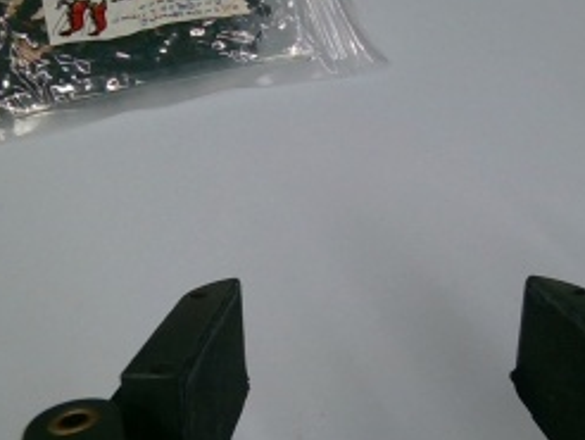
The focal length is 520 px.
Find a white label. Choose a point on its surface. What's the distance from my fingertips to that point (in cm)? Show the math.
Where the fingertips would meet: pixel (380, 308), depth ≈ 11.2 cm
White label: pixel (93, 24), depth ≈ 31.5 cm
Forward = object depth - fingertip depth = 31.5 - 11.2 = 20.3 cm
Right of the fingertips ≈ -15.9 cm
Down from the fingertips ≈ -16.2 cm
Straight-line distance = sqrt(forward^2 + right^2 + down^2) = sqrt(20.3^2 + (-15.9)^2 + (-16.2)^2) = 30.5 cm
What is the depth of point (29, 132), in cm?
29.6
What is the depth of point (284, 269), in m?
0.25
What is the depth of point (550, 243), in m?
0.27
